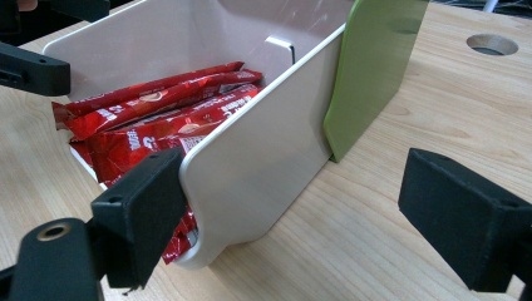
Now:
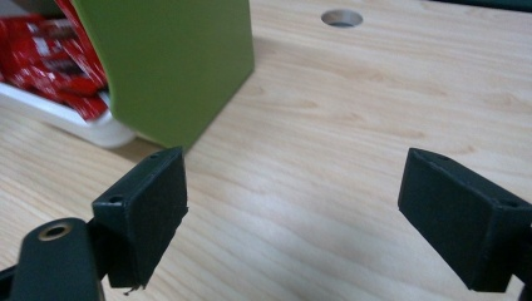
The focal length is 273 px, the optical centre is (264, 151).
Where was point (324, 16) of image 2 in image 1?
[468, 41]
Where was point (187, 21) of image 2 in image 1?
[384, 48]
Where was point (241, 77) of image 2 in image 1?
[390, 96]
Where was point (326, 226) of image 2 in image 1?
hidden
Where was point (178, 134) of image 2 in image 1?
[343, 144]
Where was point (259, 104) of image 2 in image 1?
[406, 125]
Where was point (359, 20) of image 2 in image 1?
[512, 49]
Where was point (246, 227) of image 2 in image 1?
[404, 242]
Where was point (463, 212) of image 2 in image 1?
on the gripper
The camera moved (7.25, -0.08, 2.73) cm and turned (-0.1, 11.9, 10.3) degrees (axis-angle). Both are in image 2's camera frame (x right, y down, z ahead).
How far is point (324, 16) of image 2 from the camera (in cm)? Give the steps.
In image 1: (468, 41)
Lens distortion: small
Without the rotation = (468, 41) rotated by (0.1, -11.9, -10.3) degrees = (372, 26)
Disparity in x = 372 - 324 = 48 px
Pixels from centre = 372 - 264 = 108 px
Depth = (focal length * move right - pixels from centre * move ahead) / disparity = (273 * 7.25 - 108 * 2.73) / 48 = (1979.25 - 294.84) / 48 = 1684.41 / 48 = 35.1 cm
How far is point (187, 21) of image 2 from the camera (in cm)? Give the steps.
In image 1: (384, 48)
Lens distortion: small
Without the rotation = (384, 48) rotated by (0.1, -11.9, -10.3) degrees = (303, 40)
Disparity in x = 303 - 187 = 116 px
Pixels from centre = 303 - 264 = 39 px
Depth = (focal length * move right - pixels from centre * move ahead) / disparity = (273 * 7.25 - 39 * 2.73) / 116 = (1979.25 - 106.47) / 116 = 1872.78 / 116 = 16.1 cm
